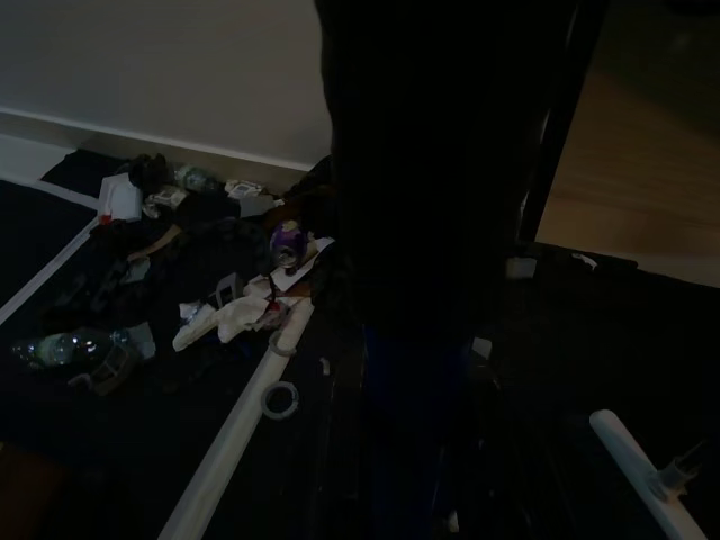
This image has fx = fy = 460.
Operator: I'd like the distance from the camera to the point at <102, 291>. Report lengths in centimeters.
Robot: 93.0cm.
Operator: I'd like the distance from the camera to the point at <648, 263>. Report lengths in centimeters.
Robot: 86.2cm.
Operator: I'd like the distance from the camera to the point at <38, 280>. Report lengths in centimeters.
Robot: 99.7cm.
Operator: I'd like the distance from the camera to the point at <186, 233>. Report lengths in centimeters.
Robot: 100.7cm.
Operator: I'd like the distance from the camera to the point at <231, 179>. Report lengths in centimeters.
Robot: 111.2cm.
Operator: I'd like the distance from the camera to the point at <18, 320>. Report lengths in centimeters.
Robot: 93.5cm.
